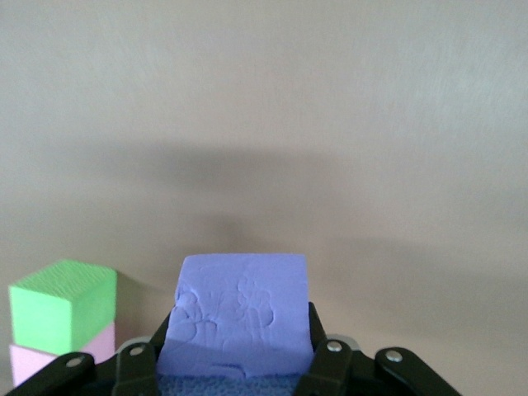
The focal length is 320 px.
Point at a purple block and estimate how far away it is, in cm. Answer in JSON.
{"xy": [239, 323], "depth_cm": 11.7}
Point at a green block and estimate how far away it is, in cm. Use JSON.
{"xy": [63, 304], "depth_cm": 27.1}
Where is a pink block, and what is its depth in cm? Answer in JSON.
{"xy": [28, 360], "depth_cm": 29.2}
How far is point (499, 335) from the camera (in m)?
0.259
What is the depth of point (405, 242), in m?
0.257
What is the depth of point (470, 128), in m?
0.229
